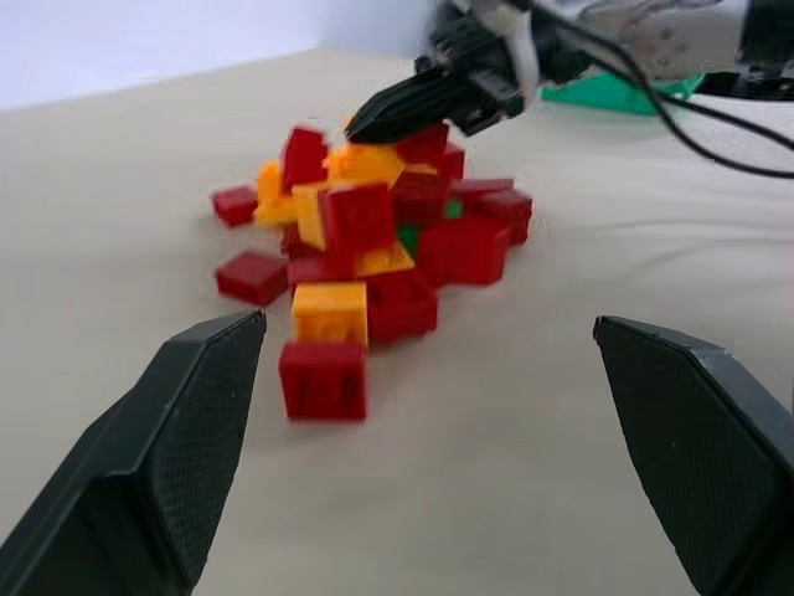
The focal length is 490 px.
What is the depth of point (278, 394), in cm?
20.0
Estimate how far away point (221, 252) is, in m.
0.292
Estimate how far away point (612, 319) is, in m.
0.097
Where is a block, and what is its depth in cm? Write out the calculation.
Location: (324, 375)
Opposite edges: (282, 381), (365, 381)
Size in pixels = 365 - 282 = 83 px
Physical size ~ 3.0 cm
Distance = focal length * physical size / size in pixels = 490 * 3.0 / 83 = 17.7 cm
